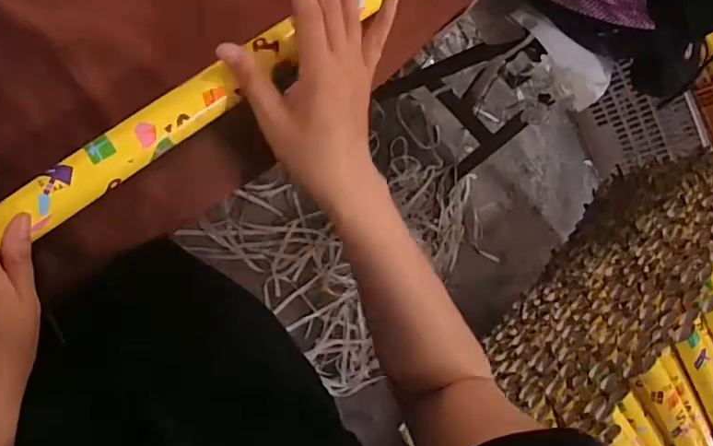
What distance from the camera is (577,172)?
5.253ft

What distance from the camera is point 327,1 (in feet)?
1.05

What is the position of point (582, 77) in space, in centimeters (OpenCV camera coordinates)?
(39.2, -22.5, 88.7)

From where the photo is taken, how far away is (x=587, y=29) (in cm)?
90.6

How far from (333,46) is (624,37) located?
0.75 m

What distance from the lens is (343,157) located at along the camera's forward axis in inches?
13.60

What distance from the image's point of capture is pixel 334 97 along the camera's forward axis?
33.3 cm

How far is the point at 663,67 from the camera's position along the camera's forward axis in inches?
34.74

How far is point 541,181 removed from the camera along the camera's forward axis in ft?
4.96

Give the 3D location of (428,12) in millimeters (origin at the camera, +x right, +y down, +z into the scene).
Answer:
(66, -176, 461)

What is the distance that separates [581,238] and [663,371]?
1.352ft

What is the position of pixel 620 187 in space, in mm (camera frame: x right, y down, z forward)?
(506, -46, 996)

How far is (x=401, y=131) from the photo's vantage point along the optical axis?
1.33 meters

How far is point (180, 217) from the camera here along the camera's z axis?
36.8 centimetres
